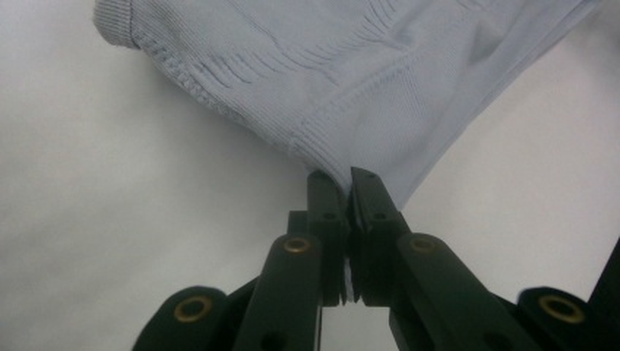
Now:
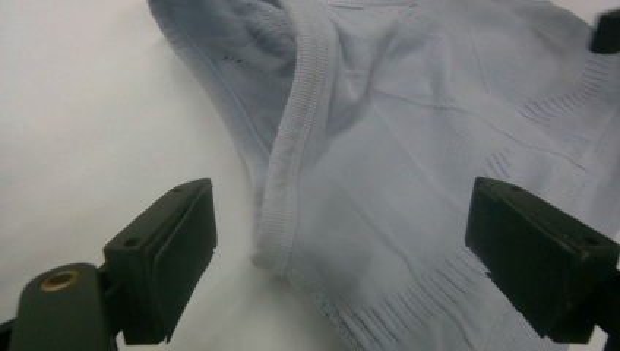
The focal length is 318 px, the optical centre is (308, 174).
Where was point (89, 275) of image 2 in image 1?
on the gripper
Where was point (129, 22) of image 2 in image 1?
out of view
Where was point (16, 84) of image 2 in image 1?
out of view
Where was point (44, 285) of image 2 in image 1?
on the gripper
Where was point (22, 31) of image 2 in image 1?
out of view
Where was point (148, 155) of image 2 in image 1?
[72, 16]
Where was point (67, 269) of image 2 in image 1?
on the gripper
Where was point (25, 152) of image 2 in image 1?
out of view
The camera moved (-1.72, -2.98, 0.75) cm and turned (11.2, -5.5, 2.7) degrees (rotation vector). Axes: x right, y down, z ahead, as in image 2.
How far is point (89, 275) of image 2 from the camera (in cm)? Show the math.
Same point in image 1: it moves with the camera, so can't triangulate
Depth by eye ≈ 6.2 cm
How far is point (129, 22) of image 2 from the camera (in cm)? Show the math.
Same point in image 1: out of view, so can't triangulate
Depth by eye ≈ 20.3 cm
